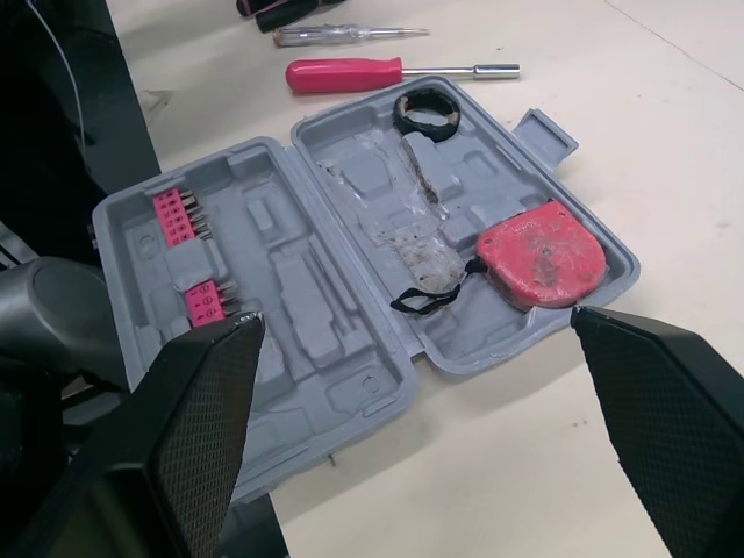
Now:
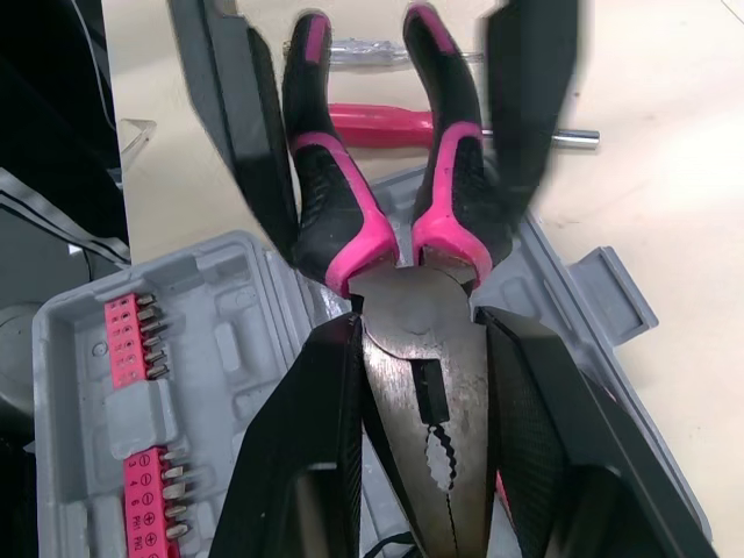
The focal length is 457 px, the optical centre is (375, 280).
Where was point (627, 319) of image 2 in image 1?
[558, 149]
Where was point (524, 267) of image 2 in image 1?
[481, 145]
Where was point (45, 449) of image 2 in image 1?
[119, 289]
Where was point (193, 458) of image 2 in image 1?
[242, 291]
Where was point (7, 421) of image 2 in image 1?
[45, 348]
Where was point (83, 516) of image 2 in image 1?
[156, 333]
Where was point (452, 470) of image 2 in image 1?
moved
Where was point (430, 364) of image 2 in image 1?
moved
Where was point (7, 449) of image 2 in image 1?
[46, 372]
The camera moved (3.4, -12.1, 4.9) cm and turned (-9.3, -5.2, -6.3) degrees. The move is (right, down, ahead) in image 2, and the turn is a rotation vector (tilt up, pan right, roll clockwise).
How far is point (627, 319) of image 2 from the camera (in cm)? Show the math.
In image 1: (558, 149)
Lens distortion: small
Without the rotation = (558, 149) rotated by (9.3, 5.2, 6.3) degrees = (641, 82)
Disparity in y = 82 − 319 = -237 px
Pixels from centre = 82 − 280 = -198 px
Depth = (focal length × move down − pixels from centre × move ahead) ÷ disparity = (457 × (-12.1) − (-198) × 4.9) ÷ (-237) = (-5529.7 − (-970.2)) ÷ (-237) = -4559.5 ÷ (-237) = 19.2 cm
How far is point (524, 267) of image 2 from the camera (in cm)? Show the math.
In image 1: (481, 145)
Lens distortion: small
Without the rotation = (481, 145) rotated by (9.3, 5.2, 6.3) degrees = (554, 71)
Disparity in y = 71 − 267 = -196 px
Pixels from centre = 71 − 280 = -209 px
Depth = (focal length × move down − pixels from centre × move ahead) ÷ disparity = (457 × (-12.1) − (-209) × 4.9) ÷ (-196) = (-5529.7 − (-1024.1)) ÷ (-196) = -4505.6 ÷ (-196) = 23.0 cm
